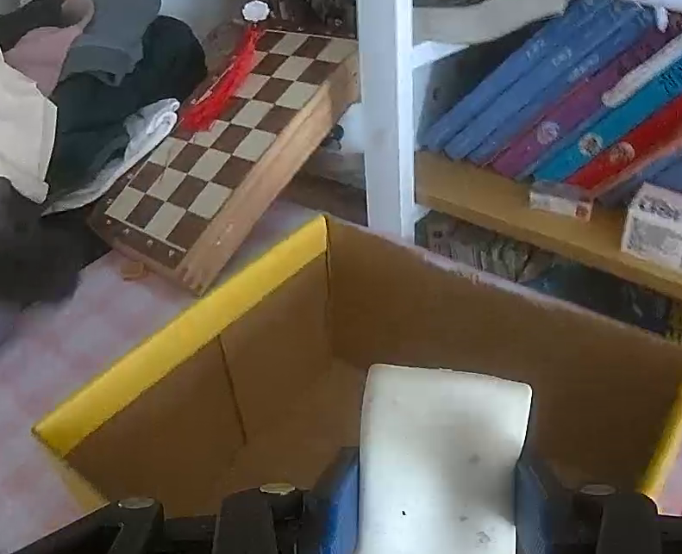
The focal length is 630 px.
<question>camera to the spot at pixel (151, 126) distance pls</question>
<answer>about 0.591 m</answer>
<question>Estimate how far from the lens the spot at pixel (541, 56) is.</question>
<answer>about 0.499 m</answer>
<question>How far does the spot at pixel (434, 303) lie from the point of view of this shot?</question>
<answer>about 0.364 m</answer>
